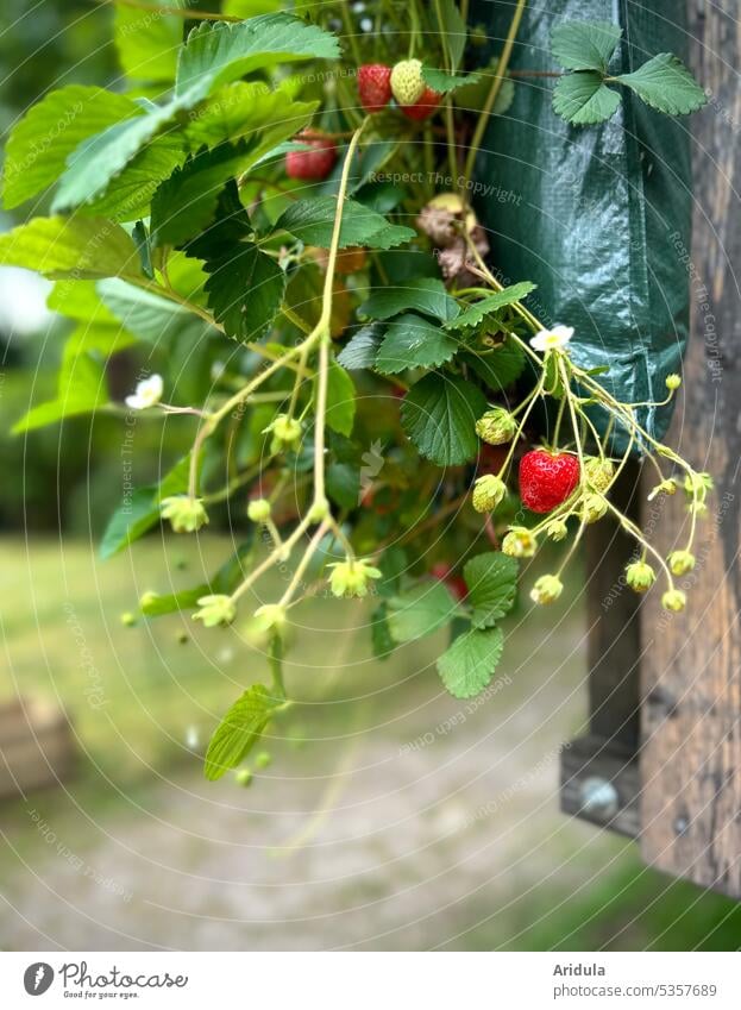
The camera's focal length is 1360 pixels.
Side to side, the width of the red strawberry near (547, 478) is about 26 mm.
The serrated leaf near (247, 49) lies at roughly 545 mm from the camera.
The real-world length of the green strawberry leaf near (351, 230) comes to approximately 59 mm.
